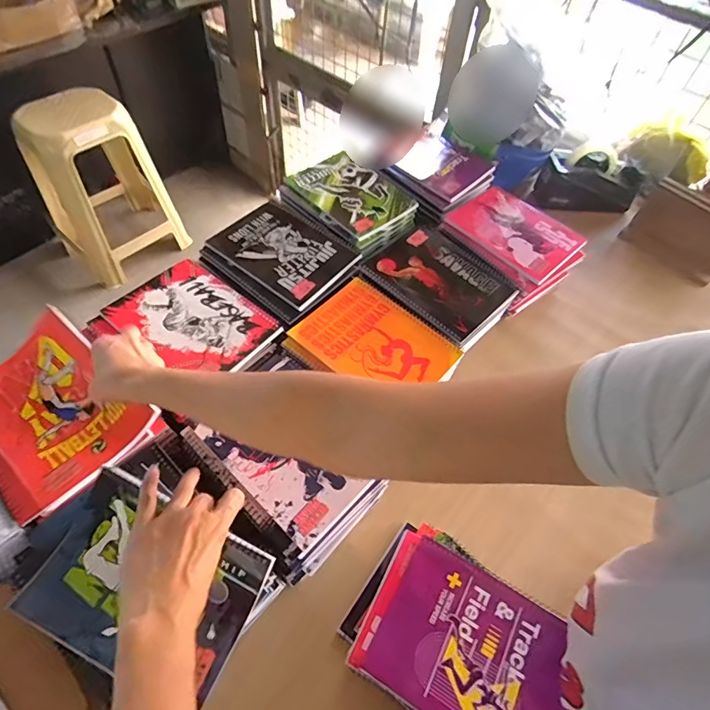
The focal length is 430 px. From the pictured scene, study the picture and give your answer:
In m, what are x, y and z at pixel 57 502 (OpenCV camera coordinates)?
(-0.313, 0.155, 0.456)

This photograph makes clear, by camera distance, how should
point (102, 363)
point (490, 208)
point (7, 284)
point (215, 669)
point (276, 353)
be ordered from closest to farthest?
point (215, 669) < point (102, 363) < point (276, 353) < point (490, 208) < point (7, 284)

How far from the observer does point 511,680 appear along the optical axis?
0.439m

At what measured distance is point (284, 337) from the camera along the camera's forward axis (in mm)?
606

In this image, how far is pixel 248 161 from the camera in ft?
8.455

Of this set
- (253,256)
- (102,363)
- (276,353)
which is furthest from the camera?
(253,256)

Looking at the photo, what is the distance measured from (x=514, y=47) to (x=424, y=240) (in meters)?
0.359

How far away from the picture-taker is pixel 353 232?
2.378 feet

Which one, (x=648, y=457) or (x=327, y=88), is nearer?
(x=648, y=457)

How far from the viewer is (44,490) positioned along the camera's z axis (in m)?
0.454

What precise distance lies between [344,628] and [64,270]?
224.4cm

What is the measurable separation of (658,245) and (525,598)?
86.3cm

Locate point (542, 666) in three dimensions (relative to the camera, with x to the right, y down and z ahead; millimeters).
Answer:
(194, 321, 449)

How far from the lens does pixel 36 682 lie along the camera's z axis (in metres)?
0.414

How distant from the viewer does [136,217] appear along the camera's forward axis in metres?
2.385

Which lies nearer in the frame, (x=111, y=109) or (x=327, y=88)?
(x=111, y=109)

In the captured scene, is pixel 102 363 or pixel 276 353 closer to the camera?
pixel 102 363

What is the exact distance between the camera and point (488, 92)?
890 mm

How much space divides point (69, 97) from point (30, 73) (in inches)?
15.01

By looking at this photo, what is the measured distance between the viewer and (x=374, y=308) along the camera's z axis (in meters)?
0.638

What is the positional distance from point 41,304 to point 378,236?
1981 mm

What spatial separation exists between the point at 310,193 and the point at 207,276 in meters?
0.258

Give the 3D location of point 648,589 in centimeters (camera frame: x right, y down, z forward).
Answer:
(15.5, 12.4, 23.0)
